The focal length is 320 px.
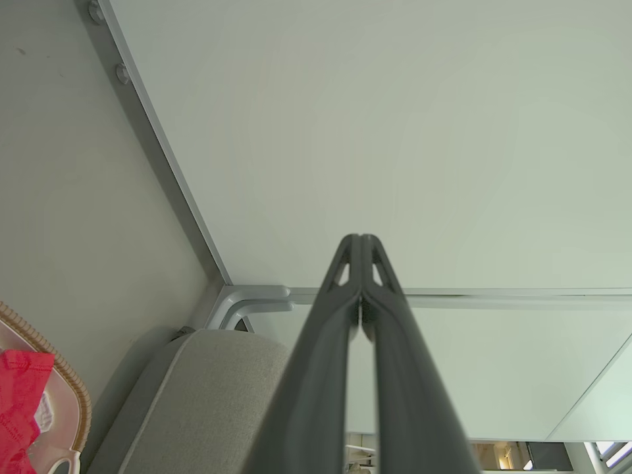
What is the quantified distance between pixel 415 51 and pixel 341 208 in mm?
339

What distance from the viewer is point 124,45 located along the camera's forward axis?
2.057ft

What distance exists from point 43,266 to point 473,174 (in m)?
0.785

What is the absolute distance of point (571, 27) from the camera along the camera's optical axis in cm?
46.9

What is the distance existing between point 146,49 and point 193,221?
44.2 centimetres

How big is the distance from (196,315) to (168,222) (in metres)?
0.272

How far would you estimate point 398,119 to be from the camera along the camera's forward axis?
1.991 feet

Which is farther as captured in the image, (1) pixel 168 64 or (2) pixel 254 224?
(2) pixel 254 224

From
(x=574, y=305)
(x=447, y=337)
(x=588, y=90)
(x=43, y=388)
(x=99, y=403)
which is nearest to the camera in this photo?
(x=43, y=388)

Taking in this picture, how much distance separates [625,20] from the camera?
1.463 feet

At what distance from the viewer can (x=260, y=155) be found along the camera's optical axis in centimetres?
70.3

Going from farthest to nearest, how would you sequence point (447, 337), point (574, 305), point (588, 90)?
1. point (447, 337)
2. point (574, 305)
3. point (588, 90)

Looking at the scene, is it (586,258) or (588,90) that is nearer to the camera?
(588,90)

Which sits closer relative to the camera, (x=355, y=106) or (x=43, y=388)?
(x=43, y=388)

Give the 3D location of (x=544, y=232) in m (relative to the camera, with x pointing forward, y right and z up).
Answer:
(0.669, 0.514, 0.012)

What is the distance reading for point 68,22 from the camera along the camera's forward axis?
2.039 ft

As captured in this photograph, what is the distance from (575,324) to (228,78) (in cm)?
104.4

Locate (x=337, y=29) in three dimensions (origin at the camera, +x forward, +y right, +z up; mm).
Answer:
(550, 37, 351)

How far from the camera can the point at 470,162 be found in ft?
2.040

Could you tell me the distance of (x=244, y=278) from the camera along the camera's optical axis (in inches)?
36.02

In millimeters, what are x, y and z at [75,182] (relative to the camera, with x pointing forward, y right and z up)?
(617, -433, 98)

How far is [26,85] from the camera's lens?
542 mm

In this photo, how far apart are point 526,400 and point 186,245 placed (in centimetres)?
122.6
